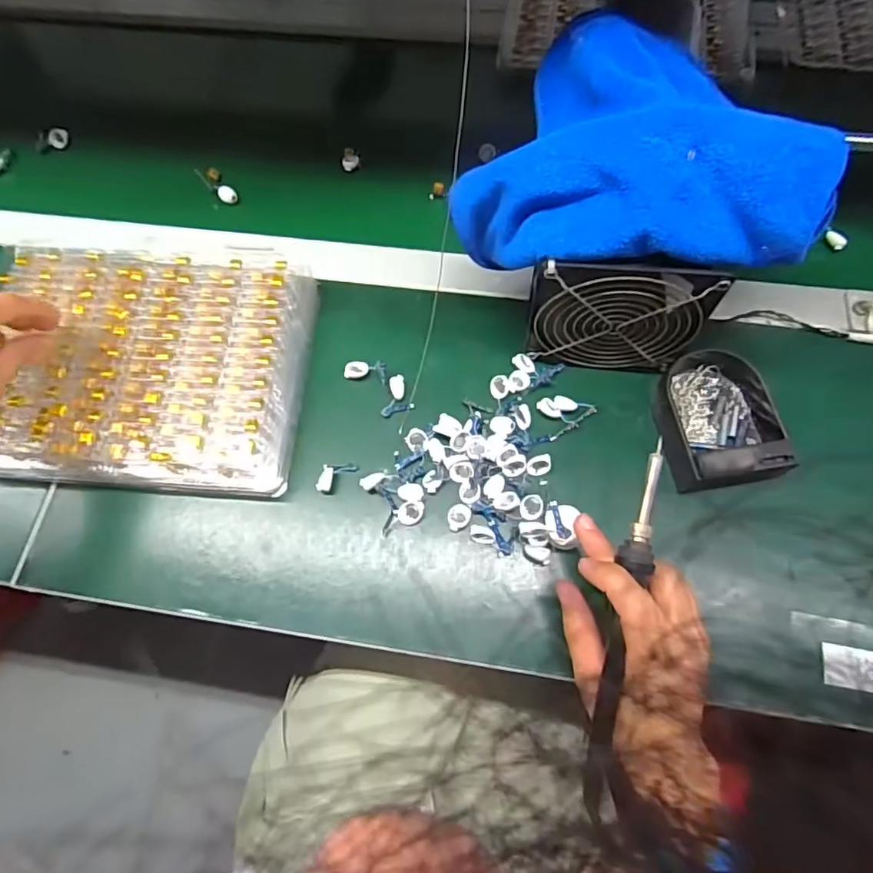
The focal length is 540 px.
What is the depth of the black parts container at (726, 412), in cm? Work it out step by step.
Endpoints: (701, 350), (735, 485)
Real size ≈ 10.4 cm
Size in pixels = sqrt((735 - 701)^2 + (485 - 350)^2) = 139 px
Depth = focal length * real size / size in pixels = 540 * 10.4 / 139 = 40.4 cm
